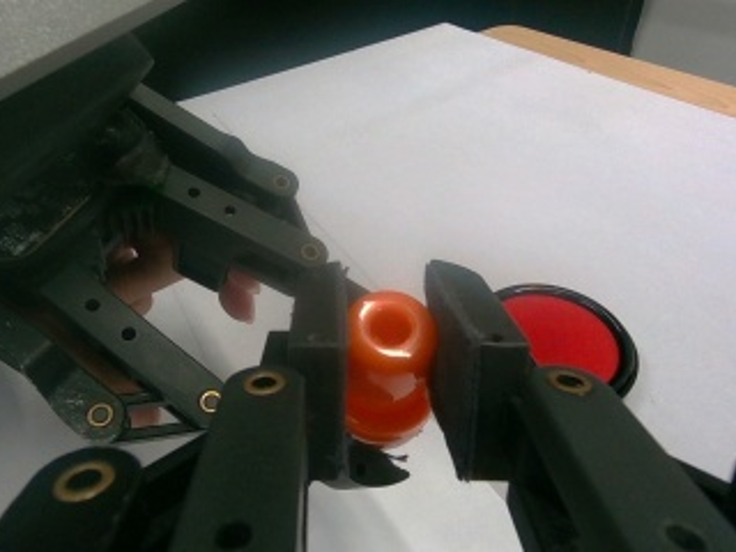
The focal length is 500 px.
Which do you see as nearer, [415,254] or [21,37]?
[21,37]

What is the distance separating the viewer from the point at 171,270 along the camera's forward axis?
0.538ft

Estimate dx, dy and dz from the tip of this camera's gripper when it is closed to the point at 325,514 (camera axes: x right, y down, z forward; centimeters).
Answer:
(-1.8, 7.8, 6.3)

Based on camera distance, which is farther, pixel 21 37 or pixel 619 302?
pixel 619 302

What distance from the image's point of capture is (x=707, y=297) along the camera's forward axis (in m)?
0.24

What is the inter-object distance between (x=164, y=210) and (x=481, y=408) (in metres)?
0.09

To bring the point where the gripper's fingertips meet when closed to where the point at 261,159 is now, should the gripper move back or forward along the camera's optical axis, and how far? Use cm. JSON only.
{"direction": "forward", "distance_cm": 2.2}

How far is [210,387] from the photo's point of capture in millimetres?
107

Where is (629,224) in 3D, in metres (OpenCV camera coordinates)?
(0.145, -0.029, 0.285)

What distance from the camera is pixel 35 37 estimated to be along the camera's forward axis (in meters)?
0.06

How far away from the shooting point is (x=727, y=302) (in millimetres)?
238

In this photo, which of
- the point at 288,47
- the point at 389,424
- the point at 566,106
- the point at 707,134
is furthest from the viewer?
the point at 288,47

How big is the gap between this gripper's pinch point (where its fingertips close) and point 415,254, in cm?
16.8

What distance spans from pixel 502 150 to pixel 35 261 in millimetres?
313

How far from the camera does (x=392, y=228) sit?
297mm

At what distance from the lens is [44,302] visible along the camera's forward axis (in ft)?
0.33

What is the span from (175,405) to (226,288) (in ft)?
0.17

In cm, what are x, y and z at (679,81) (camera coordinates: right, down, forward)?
(27.6, -17.3, 45.6)

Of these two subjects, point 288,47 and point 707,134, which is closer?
point 707,134

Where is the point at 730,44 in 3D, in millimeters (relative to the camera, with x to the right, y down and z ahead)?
(974, -624, 1392)

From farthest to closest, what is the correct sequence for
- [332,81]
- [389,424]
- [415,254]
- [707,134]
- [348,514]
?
[332,81]
[707,134]
[415,254]
[348,514]
[389,424]

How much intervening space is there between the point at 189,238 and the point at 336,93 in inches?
13.76

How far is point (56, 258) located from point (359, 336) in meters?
0.07

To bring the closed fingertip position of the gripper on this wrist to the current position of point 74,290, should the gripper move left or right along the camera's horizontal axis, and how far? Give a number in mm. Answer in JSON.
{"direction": "left", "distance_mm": 66}

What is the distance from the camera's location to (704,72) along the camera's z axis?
1462mm

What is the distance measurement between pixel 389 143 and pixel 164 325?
211 millimetres

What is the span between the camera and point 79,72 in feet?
0.27
